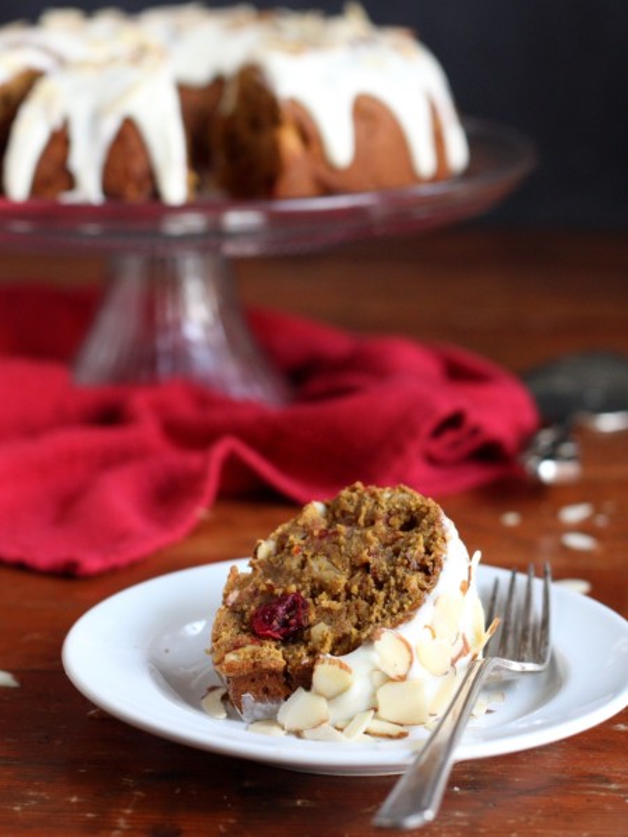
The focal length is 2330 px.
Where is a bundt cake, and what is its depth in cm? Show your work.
Location: (350, 614)
Edges: (225, 684), (476, 555)
Size in the image = sqrt((476 - 225)^2 + (684 - 555)^2) = 282 px
Actual size ≈ 9.1 cm
Depth = focal length * actual size / size in the image = 2330 * 9.1 / 282 = 75.2 cm
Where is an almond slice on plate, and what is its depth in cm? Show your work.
Location: (402, 702)
Edges: (377, 696), (426, 707)
Size in the image = sqrt((426 - 377)^2 + (707 - 696)^2) = 50 px
Actual size ≈ 1.6 cm
Depth = focal length * actual size / size in the image = 2330 * 1.6 / 50 = 74.6 cm
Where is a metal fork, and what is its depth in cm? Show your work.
Location: (498, 659)
Edges: (392, 826), (549, 567)
Size in the image = sqrt((549 - 392)^2 + (826 - 567)^2) = 303 px
Actual size ≈ 9.2 cm
Depth = focal length * actual size / size in the image = 2330 * 9.2 / 303 = 70.7 cm
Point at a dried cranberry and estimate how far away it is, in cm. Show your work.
Location: (281, 617)
Edges: (253, 629), (306, 604)
Size in the image = sqrt((306 - 253)^2 + (629 - 604)^2) = 59 px
Actual size ≈ 1.9 cm
Depth = focal length * actual size / size in the image = 2330 * 1.9 / 59 = 75.0 cm
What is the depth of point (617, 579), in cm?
94.3
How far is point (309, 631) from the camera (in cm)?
74.9
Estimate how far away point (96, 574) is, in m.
0.955
